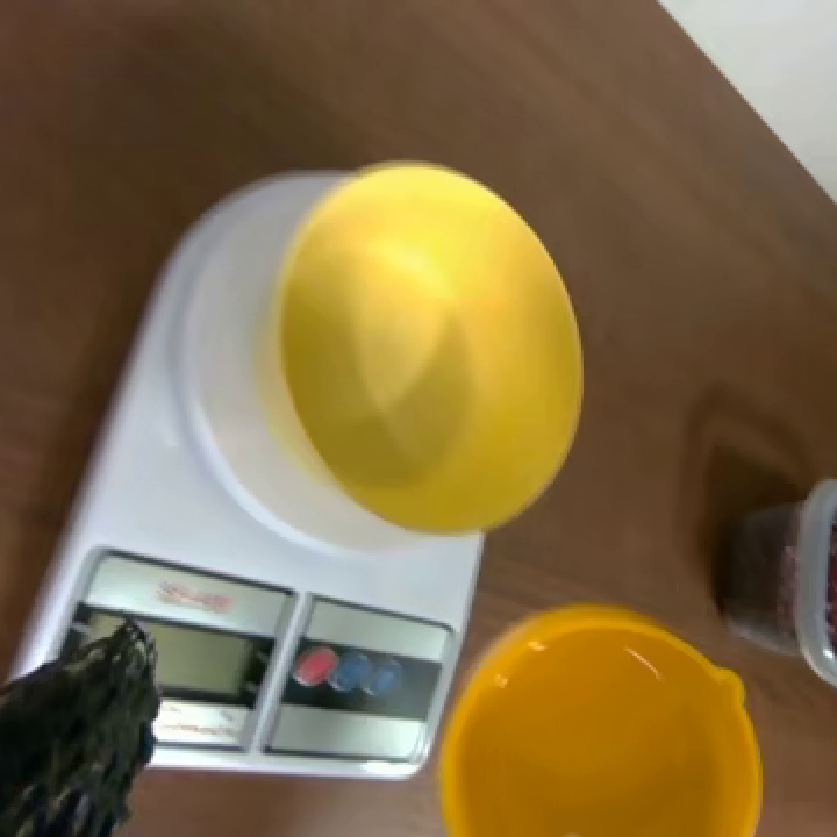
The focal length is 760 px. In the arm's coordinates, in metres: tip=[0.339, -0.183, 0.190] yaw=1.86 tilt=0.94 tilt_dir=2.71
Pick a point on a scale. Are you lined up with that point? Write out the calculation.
Scale: at (308, 626)
Spot straight below the gripper: (107, 613)
Error right in the image ≈ 0.067 m
Error up in the image ≈ -0.005 m
Image right, in the arm's axes = (cos(yaw), sin(yaw)) = (cos(1.86), sin(1.86)) = (-0.285, 0.958)
Image up, in the arm's axes = (-sin(yaw), cos(yaw)) = (-0.958, -0.285)
Move = error right × image right + error up × image up = 0.067 × (-0.285, 0.958) + (-0.005) × (-0.958, -0.285) = (-0.014, 0.066) m
Goal = tip + move = (0.339, -0.183) + (-0.014, 0.066) = (0.325, -0.117) m
Length of the move = √((-0.014)² + 0.066²) = 0.067 m
Lined up (within 0.02 m)? 0.067 ≥ 0.02, so no
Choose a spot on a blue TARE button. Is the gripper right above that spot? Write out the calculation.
Blue TARE button: at (354, 670)
Spot straight below the gripper: (107, 613)
Error right in the image ≈ 0.088 m
Error up in the image ≈ -0.022 m
Image right, in the arm's axes = (cos(yaw), sin(yaw)) = (cos(1.86), sin(1.86)) = (-0.285, 0.958)
Image up, in the arm's axes = (-sin(yaw), cos(yaw)) = (-0.958, -0.285)
Move = error right × image right + error up × image up = 0.088 × (-0.285, 0.958) + (-0.022) × (-0.958, -0.285) = (-0.004, 0.091) m
Goal = tip + move = (0.339, -0.183) + (-0.004, 0.091) = (0.335, -0.092) m
Length of the move = √((-0.004)² + 0.091²) = 0.091 m
Lined up (within 0.02 m)? 0.091 ≥ 0.02, so no
